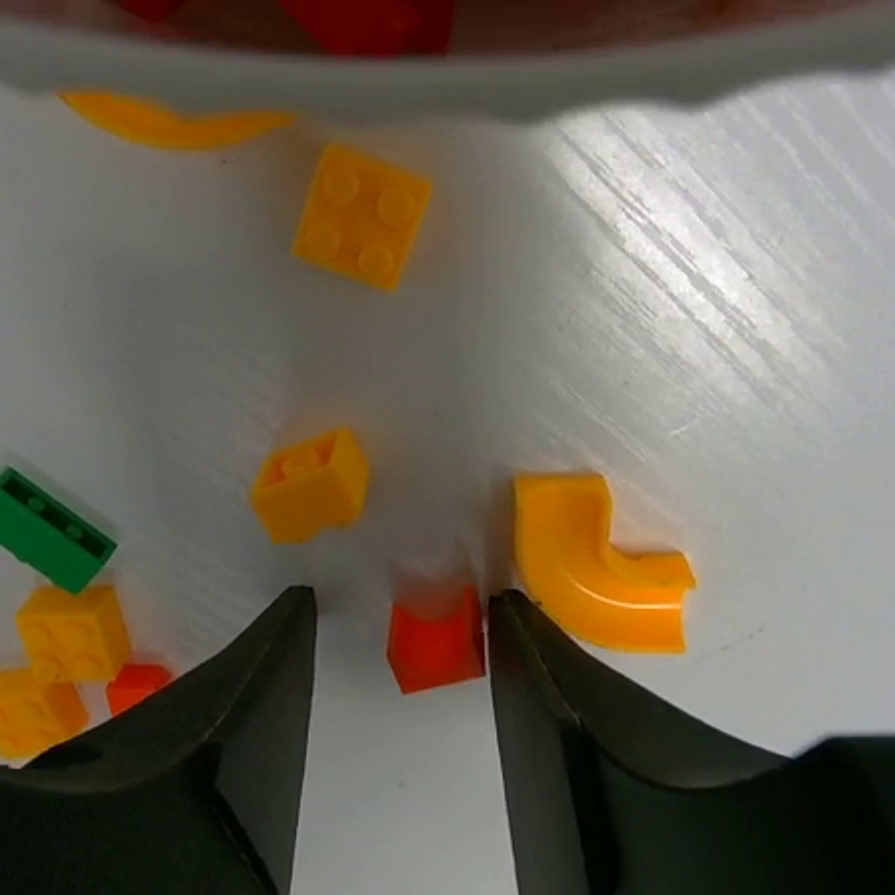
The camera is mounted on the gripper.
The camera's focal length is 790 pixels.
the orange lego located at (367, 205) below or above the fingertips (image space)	Above.
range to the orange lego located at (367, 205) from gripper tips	7.3 cm.
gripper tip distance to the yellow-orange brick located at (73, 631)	6.2 cm.
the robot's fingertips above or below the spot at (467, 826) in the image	Above.
